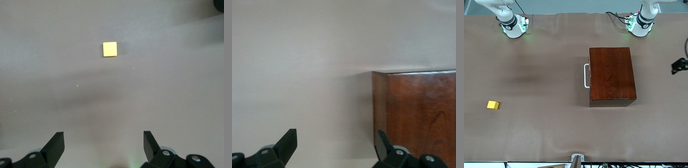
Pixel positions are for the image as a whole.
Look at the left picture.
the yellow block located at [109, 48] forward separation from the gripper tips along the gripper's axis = 347 mm
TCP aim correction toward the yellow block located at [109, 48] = right: 3 mm / up: 150 mm
